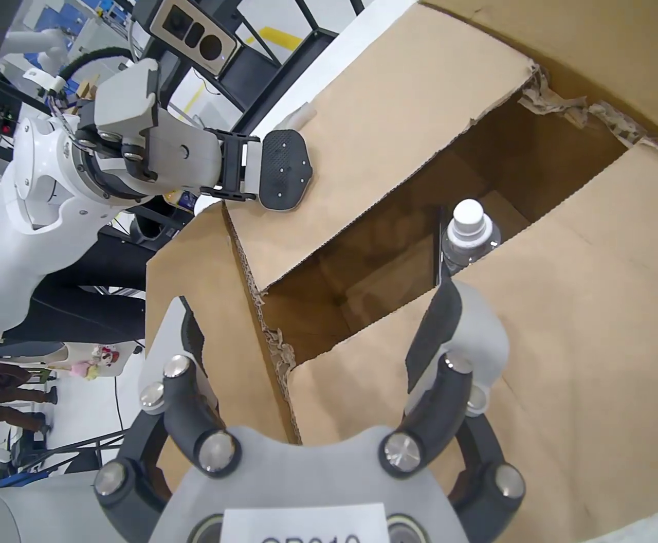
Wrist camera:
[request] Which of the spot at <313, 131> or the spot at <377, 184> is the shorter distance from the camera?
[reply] the spot at <377, 184>
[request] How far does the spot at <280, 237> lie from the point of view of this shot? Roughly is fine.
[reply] 8 inches
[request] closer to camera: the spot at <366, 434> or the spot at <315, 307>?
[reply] the spot at <366, 434>
